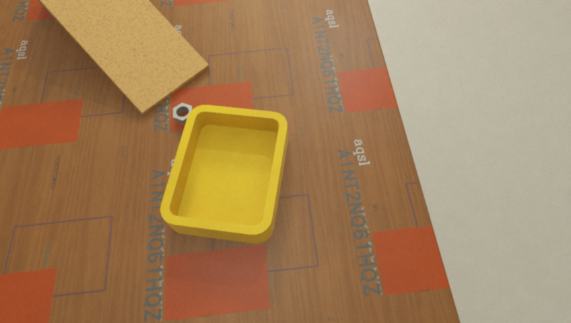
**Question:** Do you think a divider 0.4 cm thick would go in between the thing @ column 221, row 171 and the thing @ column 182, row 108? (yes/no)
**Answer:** yes

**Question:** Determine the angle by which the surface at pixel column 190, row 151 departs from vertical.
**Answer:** about 0°

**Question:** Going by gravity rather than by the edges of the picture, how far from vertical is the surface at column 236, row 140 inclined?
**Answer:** about 90°

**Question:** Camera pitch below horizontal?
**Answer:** about 63°

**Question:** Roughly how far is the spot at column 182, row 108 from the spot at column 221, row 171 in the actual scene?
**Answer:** about 8.5 cm

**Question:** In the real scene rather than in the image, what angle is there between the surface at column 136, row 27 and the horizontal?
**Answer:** about 17°

